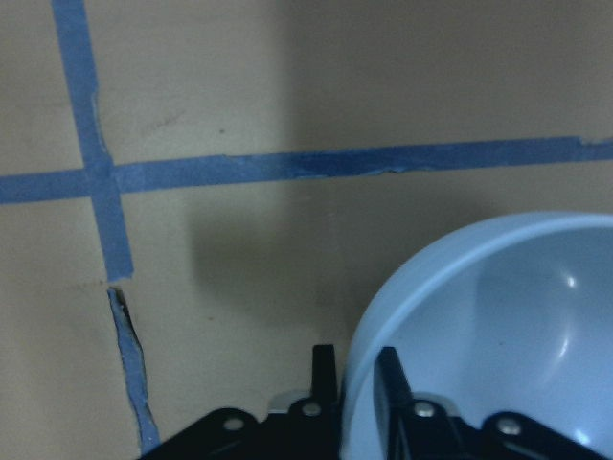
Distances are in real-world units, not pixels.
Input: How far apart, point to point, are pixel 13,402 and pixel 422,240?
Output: 180mm
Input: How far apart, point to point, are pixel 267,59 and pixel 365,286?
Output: 92mm
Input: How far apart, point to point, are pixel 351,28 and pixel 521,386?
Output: 151mm
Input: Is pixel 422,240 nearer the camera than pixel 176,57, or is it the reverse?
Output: pixel 176,57
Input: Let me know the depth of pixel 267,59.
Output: 149mm
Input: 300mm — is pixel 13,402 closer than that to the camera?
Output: yes
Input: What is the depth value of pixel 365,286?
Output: 178mm
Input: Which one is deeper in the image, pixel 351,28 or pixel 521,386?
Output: pixel 521,386
